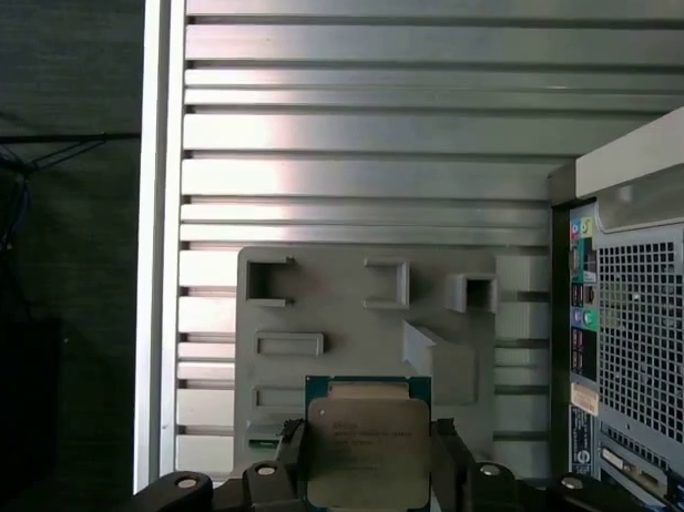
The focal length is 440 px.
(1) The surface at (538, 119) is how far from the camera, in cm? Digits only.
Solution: 38.1
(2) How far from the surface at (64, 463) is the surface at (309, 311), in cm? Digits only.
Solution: 125.0
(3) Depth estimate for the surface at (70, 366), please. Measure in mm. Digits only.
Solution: 1216
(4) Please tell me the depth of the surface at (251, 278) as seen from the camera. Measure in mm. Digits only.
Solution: 343
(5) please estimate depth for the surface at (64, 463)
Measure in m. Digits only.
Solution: 1.212
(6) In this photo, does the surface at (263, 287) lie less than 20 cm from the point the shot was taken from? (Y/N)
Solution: N
